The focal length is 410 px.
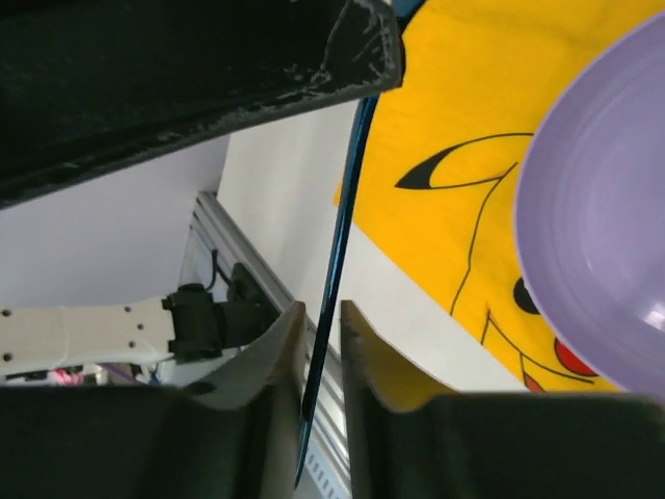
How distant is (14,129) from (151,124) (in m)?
0.018

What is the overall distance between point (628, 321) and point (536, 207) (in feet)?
0.265

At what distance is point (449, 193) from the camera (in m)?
0.320

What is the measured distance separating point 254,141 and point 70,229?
0.352 m

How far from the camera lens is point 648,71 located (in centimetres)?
20.8

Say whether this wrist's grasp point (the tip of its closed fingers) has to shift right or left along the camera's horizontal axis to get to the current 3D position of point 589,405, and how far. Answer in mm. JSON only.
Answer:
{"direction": "right", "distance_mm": 25}

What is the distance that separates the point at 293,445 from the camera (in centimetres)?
8.7

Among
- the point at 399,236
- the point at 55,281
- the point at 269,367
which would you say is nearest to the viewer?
the point at 269,367

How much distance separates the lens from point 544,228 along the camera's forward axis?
0.250 meters

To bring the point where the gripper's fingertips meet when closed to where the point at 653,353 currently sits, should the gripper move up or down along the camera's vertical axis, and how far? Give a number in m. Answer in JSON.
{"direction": "down", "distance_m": 0.033}

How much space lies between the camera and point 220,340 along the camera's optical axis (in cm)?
49.1

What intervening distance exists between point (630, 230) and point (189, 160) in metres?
0.655

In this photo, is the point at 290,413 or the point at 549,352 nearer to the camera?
the point at 290,413

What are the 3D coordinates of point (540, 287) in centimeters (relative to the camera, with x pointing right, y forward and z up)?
(12.6, 24.4, -2.1)

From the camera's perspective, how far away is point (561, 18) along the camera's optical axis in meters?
0.251

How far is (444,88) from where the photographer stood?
322 millimetres

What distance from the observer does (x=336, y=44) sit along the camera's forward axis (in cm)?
6.3

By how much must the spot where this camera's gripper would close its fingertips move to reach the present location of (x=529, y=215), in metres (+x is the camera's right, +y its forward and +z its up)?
(0.125, 0.101, 0.043)

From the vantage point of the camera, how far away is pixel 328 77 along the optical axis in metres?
0.064

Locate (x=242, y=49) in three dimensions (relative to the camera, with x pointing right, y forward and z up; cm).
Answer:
(-1.3, 6.0, 3.0)

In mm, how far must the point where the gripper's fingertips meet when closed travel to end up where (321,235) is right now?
310

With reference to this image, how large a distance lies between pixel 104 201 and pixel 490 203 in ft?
2.041

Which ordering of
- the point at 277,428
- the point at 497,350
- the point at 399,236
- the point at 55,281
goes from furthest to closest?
the point at 55,281 > the point at 399,236 > the point at 497,350 > the point at 277,428

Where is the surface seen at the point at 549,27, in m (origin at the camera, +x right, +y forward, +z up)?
(0.139, 0.257, 0.144)

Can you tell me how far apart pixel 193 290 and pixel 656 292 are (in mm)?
442

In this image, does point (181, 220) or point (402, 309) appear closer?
point (402, 309)
